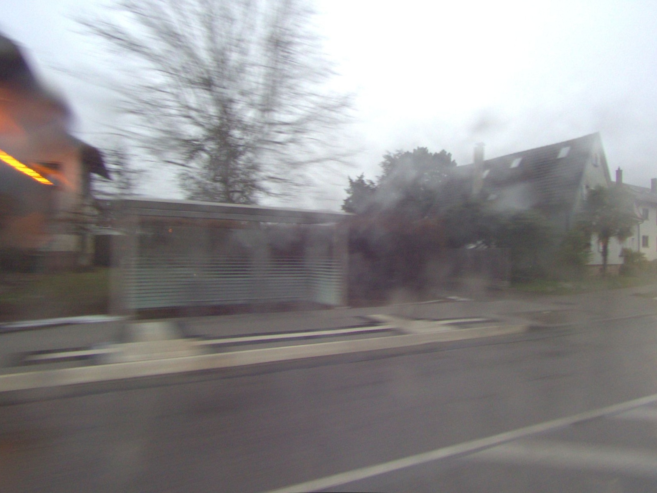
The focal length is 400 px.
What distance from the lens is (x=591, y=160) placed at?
26801mm

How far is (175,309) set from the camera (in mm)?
10211

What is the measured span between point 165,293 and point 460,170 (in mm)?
31671

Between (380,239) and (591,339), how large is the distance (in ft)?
23.2

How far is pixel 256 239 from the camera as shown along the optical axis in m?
10.1

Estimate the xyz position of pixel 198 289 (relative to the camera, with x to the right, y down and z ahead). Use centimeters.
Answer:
(-301, 95, 947)

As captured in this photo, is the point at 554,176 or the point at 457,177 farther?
the point at 457,177

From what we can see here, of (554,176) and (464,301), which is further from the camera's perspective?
(554,176)

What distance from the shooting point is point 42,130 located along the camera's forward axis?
19.8 m

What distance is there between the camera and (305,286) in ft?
34.7

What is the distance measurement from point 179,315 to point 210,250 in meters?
2.64

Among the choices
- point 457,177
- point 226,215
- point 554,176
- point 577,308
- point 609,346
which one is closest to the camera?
point 609,346

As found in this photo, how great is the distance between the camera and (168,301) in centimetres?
933

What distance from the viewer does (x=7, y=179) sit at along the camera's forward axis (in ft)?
30.0

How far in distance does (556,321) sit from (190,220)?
377 inches

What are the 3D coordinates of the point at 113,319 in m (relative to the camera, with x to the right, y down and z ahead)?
(-4.71, 1.54, 9.04)

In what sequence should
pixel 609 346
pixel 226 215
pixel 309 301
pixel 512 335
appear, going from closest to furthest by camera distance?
pixel 609 346, pixel 512 335, pixel 226 215, pixel 309 301

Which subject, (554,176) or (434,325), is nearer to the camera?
(434,325)

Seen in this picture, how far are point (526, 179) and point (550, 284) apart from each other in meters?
7.80

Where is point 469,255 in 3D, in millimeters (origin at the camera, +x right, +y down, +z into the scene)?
(7315, 432, 20822)

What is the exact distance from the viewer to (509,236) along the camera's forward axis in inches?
730

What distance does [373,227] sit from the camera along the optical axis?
13.4 meters

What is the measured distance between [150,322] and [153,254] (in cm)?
243
